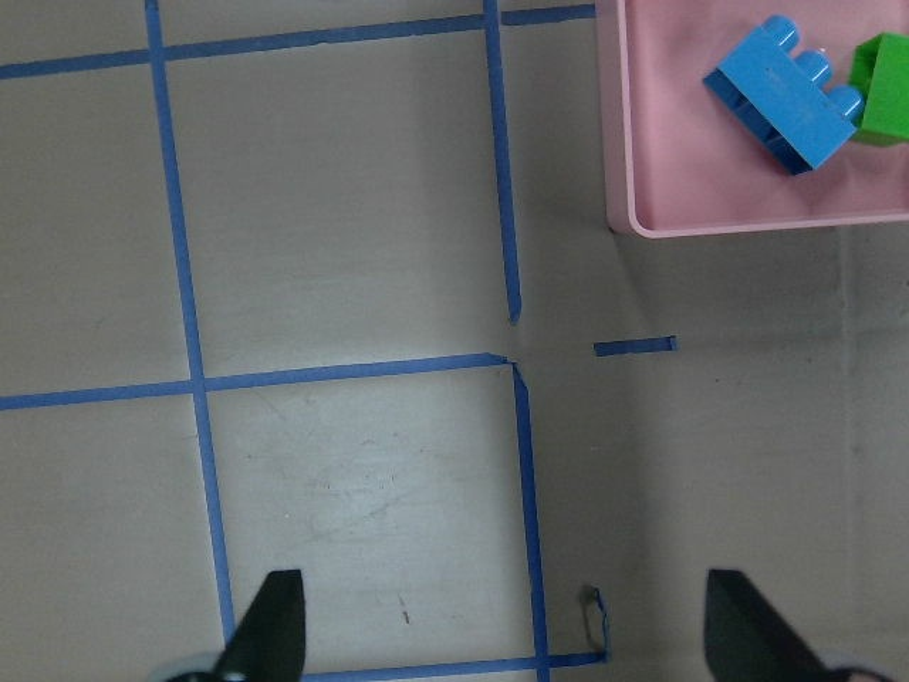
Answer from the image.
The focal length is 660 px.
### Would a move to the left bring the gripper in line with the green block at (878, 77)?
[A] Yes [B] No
[B]

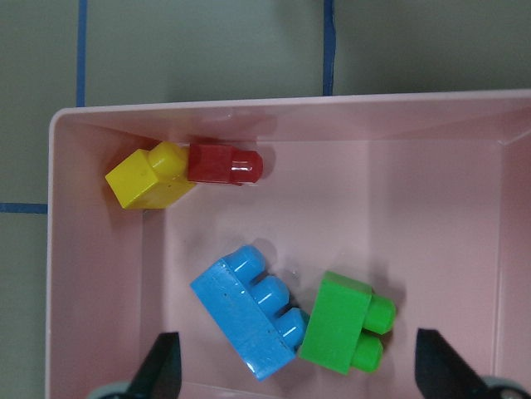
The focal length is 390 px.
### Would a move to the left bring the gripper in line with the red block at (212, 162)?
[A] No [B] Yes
[B]

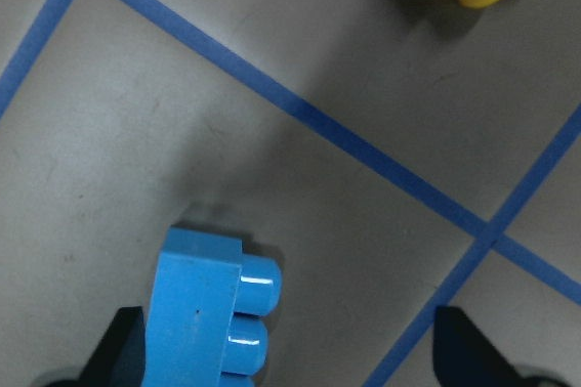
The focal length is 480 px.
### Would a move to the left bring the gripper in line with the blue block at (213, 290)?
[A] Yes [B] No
[A]

